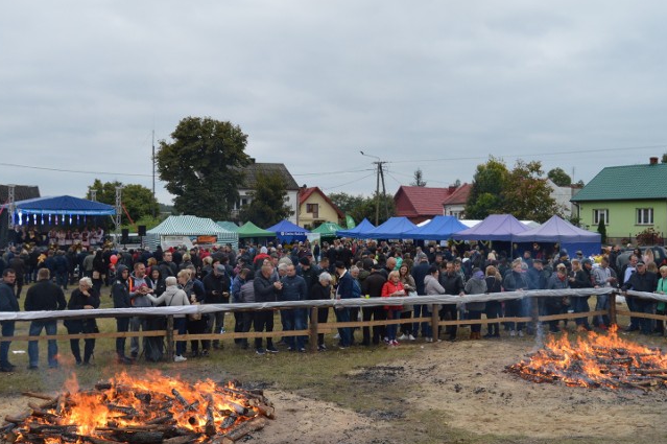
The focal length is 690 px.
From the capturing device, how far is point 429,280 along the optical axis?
1521cm

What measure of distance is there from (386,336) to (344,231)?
2455cm

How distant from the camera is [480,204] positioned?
55.5 metres

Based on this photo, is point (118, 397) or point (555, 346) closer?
point (118, 397)

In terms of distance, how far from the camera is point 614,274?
17733 millimetres

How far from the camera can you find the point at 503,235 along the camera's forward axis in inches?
1078

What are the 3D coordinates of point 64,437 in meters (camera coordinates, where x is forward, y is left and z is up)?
(8.04, 3.17, -2.53)

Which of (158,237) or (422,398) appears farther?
(158,237)

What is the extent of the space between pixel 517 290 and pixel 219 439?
31.1 ft

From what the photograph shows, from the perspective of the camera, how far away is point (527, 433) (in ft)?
27.8

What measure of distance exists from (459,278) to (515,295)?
1.29 metres

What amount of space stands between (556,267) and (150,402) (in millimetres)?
11682

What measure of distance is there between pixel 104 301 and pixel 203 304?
9149 millimetres

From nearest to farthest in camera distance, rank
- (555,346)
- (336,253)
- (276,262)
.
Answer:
1. (555,346)
2. (276,262)
3. (336,253)

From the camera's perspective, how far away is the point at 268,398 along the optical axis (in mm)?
10125

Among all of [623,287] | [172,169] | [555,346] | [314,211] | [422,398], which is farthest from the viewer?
[314,211]

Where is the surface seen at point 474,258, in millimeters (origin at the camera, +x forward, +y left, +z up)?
(23420, -4843, -1259)

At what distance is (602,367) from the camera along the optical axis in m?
11.5

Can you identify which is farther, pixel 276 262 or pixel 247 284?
pixel 276 262

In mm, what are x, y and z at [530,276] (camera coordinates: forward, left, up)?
(16737, -4859, -1339)

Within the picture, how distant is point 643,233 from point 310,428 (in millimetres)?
44463

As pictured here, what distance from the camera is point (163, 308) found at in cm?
1271

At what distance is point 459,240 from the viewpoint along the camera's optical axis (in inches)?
1287
